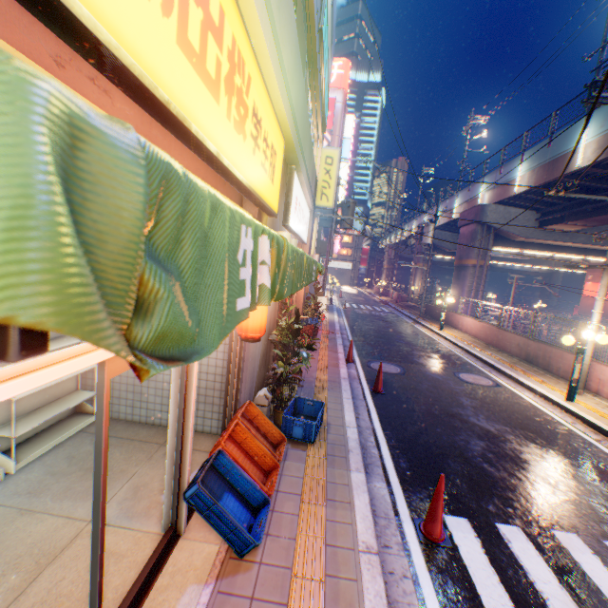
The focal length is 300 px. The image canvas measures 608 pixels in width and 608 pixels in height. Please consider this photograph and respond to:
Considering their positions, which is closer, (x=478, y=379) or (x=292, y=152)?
(x=292, y=152)

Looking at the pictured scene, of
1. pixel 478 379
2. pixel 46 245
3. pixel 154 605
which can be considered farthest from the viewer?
pixel 478 379

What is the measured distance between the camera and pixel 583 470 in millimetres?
5902

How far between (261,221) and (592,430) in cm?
959

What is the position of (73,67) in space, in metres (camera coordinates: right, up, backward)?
(-1.24, 1.28, -1.64)

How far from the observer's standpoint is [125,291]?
35cm

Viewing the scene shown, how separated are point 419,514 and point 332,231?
15652 millimetres

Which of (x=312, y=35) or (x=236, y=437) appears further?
(x=312, y=35)

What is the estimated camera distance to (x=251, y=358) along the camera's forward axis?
224 inches

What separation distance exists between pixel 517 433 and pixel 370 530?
213 inches

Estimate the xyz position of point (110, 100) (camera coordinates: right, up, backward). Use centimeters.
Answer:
(-122, 129, -192)

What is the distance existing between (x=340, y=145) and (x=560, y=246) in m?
32.4

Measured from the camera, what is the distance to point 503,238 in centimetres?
2420

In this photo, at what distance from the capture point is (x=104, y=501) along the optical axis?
81.1 inches

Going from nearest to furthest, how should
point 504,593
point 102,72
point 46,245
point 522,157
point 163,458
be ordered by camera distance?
point 46,245 → point 102,72 → point 504,593 → point 163,458 → point 522,157

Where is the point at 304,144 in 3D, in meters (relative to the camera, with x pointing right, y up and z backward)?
(0.01, 3.85, -7.36)

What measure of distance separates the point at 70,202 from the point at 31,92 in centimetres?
8

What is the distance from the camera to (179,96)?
195cm

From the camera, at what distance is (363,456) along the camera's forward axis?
552 centimetres

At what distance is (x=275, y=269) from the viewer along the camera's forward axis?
1269 millimetres

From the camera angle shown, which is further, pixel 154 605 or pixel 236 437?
pixel 236 437

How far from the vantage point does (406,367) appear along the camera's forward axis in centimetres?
1145

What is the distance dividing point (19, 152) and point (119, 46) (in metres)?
1.74
